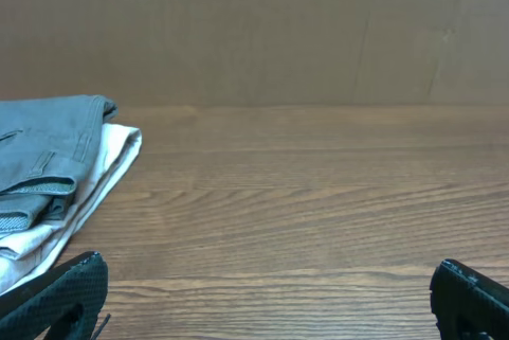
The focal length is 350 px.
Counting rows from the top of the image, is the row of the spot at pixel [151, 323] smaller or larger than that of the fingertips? Larger.
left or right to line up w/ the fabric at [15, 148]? Left.
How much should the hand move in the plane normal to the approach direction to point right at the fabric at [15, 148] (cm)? Left by 24.0 centimeters and down by 6.6 centimeters.
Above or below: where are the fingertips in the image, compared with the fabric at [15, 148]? Below.
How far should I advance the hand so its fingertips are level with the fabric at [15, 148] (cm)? 21.4 centimeters.
